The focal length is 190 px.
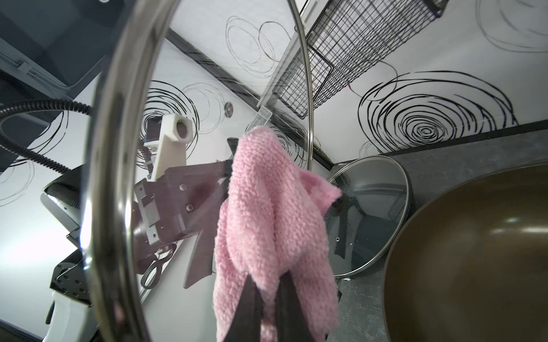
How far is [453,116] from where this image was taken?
1.411 feet

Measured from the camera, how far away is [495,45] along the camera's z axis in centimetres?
30.7

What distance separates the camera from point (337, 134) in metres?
0.734

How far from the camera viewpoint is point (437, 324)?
27.2cm

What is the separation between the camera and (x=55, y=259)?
604mm

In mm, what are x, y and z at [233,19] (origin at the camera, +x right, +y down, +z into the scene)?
(-103, -414, 563)

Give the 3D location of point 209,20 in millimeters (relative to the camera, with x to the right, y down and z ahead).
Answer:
(-191, -453, 618)

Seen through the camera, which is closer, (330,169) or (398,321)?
(398,321)

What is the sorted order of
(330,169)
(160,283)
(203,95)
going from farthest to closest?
(330,169) → (203,95) → (160,283)

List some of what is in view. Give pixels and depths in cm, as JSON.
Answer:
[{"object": "cloth", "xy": [267, 207], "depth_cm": 8.7}]

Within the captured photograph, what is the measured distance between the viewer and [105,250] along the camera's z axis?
0.064 meters

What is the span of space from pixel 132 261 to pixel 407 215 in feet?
1.304

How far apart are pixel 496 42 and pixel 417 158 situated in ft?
0.816

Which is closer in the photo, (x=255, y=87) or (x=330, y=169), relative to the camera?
(x=255, y=87)

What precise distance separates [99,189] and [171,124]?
18.6 cm

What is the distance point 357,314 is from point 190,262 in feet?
1.271

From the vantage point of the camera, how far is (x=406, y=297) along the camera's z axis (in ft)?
0.981

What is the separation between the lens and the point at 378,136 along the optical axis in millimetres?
612
